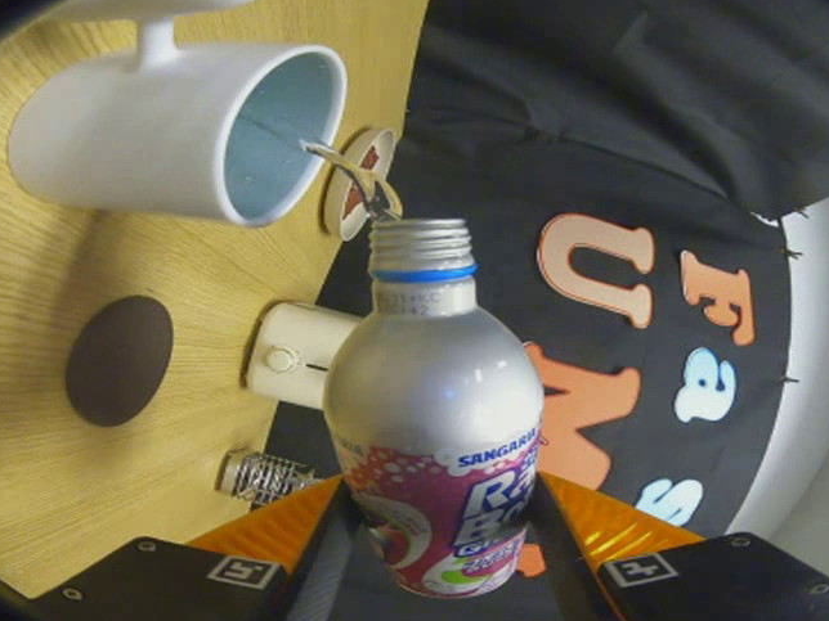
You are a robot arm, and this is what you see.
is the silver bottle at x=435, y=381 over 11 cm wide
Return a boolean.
False

